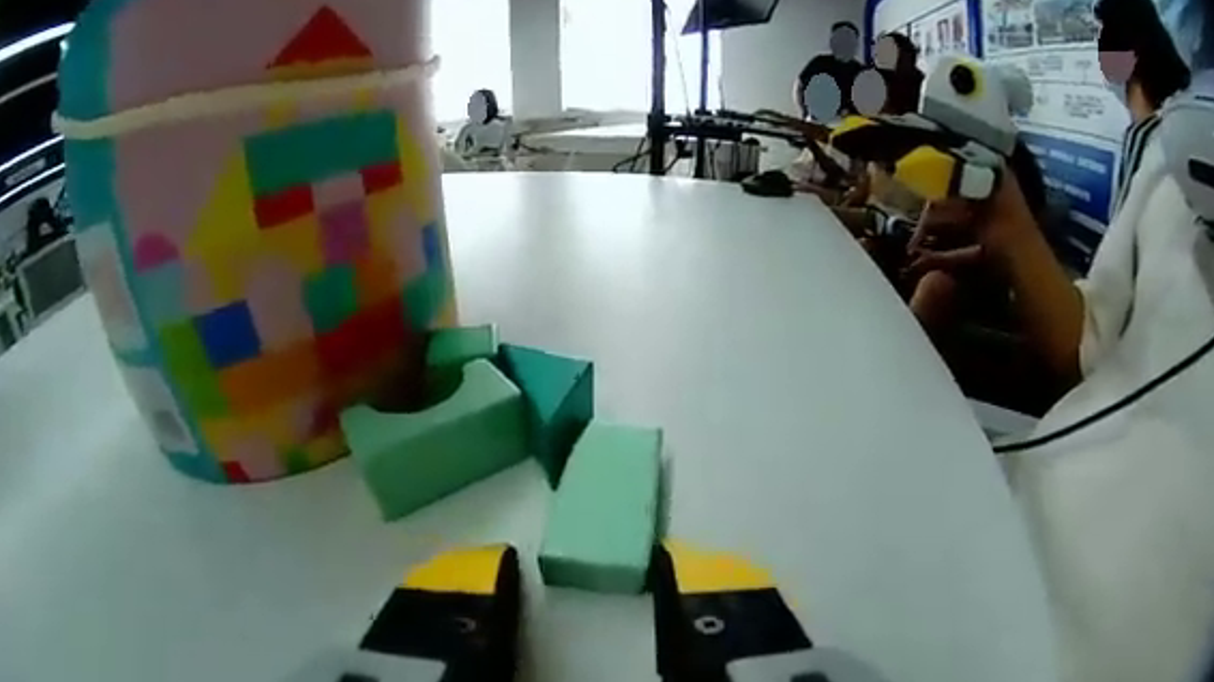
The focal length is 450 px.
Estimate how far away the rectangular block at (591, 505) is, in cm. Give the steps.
Physical size ~ 3.1 cm
Opposite edges: (553, 500), (657, 515)
Apparent size = sqrt((657 - 553)**2 + (515 - 500)**2) = 105 px
Distance from the camera = focal length * physical size / apparent size = 450 * 3.1 / 105 = 13.3 cm
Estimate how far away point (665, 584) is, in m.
0.09
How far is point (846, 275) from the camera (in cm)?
33.2
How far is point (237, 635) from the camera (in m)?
0.09
